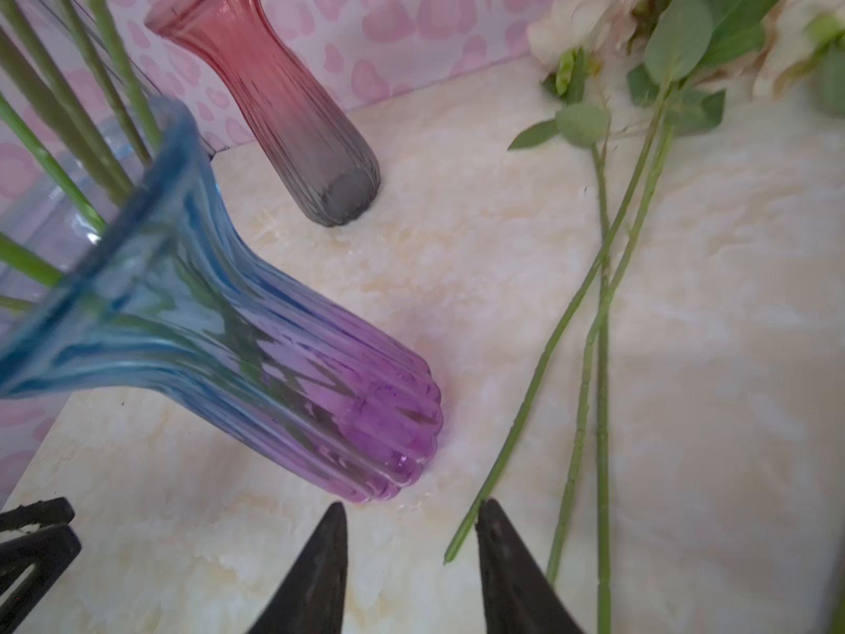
Split the photo with one vertical cut so the thick green stem located at (457, 542) and the vase located at (168, 313) land in different parts: is the vase located at (168, 313) in the left or right part?
Answer: left
Suppose another picture is butted against this photo's right edge. Is the vase located at (168, 313) nearer that shared border than the opposite edge?
Answer: no
